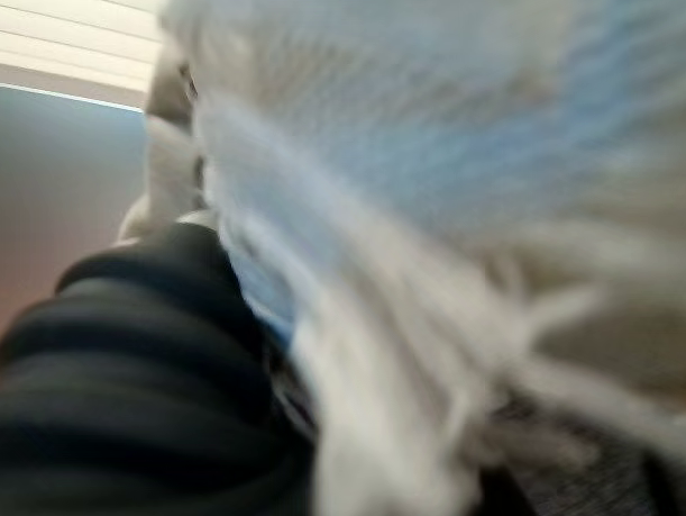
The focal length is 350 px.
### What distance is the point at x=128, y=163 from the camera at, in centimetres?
Approximately 58.0 centimetres

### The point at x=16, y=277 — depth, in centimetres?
Approximately 52.9 centimetres

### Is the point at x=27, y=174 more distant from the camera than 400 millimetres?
Yes

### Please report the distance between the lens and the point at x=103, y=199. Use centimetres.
Approximately 56.7 centimetres

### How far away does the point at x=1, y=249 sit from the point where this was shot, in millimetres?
Approximately 524 millimetres

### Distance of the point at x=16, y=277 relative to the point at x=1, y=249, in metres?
Approximately 0.049 metres

